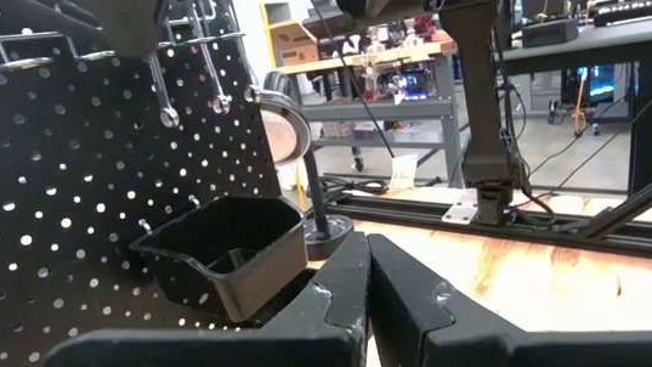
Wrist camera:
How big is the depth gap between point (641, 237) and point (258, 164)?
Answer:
103 mm
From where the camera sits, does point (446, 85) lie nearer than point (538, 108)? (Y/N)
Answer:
Y
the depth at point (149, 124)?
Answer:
338 mm
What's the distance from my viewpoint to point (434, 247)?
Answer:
663 mm
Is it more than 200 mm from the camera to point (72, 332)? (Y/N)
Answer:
Y
